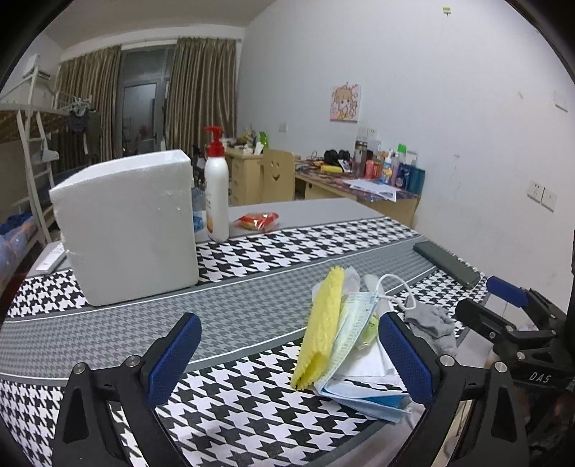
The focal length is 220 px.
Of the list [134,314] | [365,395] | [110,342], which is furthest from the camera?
[134,314]

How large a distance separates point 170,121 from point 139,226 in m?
3.638

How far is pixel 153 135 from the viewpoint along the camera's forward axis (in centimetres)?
279.4

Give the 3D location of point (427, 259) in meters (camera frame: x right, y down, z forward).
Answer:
(0.285, 0.020, 0.392)

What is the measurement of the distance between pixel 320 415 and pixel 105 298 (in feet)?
0.906

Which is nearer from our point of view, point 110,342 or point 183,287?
point 110,342

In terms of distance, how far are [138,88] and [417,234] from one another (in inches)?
164.10

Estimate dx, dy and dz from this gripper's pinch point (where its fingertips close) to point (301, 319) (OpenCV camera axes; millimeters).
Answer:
(15, 44, 112)

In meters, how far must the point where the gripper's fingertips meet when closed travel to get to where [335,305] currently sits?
0.057

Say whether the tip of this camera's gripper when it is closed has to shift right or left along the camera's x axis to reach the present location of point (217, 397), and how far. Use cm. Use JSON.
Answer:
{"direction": "left", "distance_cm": 6.0}

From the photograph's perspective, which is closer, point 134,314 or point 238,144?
point 134,314

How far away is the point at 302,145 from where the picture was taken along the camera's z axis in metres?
1.920

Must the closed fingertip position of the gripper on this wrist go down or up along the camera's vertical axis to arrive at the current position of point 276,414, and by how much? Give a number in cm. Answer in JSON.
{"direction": "down", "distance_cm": 9.7}

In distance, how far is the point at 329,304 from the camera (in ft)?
0.571

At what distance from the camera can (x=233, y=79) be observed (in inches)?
111.51

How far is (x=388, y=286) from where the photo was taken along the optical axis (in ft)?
1.004

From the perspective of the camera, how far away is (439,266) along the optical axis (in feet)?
1.192

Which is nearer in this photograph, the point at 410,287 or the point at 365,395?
the point at 365,395

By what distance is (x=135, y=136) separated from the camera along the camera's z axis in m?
2.627

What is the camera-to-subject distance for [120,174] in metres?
0.161

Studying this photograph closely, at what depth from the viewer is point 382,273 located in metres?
0.337

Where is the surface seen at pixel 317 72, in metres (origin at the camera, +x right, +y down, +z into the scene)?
(0.252, -1.556, 1.464)

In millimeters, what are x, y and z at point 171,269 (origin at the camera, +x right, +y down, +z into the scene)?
(-142, 23, 241)

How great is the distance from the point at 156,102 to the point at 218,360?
13.234ft

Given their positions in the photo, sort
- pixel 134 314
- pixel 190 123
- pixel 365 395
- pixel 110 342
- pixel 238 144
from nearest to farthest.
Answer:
pixel 365 395
pixel 110 342
pixel 134 314
pixel 238 144
pixel 190 123

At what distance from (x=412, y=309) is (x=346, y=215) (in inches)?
14.34

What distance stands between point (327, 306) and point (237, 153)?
6.828 ft
